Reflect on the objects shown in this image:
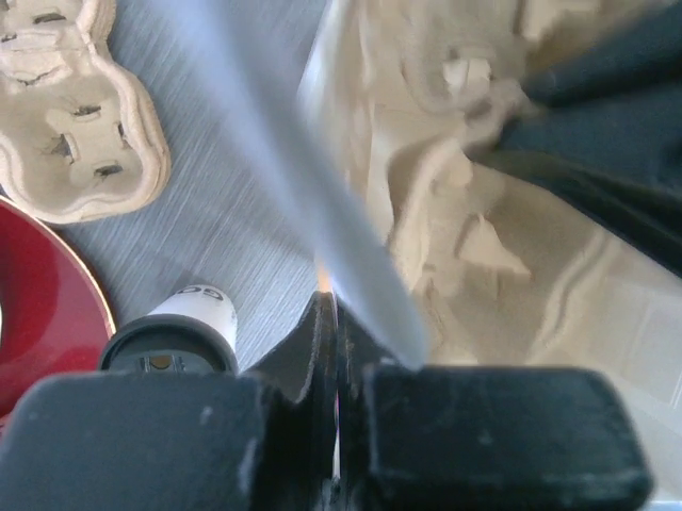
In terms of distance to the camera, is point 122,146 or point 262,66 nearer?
point 122,146

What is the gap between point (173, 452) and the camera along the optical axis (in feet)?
0.100

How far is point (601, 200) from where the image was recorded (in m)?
0.121

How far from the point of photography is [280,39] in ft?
1.092

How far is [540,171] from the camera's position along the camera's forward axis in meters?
0.126

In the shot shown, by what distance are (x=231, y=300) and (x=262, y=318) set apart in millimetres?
33

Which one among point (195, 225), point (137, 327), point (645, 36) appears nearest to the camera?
point (645, 36)

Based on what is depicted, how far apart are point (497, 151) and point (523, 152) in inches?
0.45

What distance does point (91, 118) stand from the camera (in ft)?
1.006

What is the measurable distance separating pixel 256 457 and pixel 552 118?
0.100m

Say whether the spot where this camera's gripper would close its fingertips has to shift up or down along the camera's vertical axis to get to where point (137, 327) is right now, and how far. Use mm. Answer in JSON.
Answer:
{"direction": "down", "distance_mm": 26}

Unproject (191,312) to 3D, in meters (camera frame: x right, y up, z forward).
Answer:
(-0.103, -0.037, 0.286)

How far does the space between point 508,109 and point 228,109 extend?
267 mm

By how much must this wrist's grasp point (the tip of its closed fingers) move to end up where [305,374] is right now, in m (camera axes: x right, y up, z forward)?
(-0.004, -0.005, -0.067)

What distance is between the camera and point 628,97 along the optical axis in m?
0.082

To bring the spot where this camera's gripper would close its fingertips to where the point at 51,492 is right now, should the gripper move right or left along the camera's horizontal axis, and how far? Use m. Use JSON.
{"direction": "left", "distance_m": 0.017}

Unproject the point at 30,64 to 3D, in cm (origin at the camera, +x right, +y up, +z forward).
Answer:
(-19.4, 12.1, 25.8)

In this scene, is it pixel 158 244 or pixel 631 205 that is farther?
pixel 158 244

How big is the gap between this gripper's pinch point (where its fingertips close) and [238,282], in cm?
24.6

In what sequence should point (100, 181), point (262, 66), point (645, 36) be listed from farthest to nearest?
1. point (262, 66)
2. point (100, 181)
3. point (645, 36)

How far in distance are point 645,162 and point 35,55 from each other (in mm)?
324

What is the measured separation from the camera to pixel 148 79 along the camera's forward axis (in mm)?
328

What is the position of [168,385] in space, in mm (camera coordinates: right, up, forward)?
(-14, -11, 34)

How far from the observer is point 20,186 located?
10.97 inches

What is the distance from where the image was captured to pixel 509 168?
13.4cm

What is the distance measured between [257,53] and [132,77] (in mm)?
100

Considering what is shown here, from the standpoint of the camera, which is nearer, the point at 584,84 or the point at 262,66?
the point at 584,84
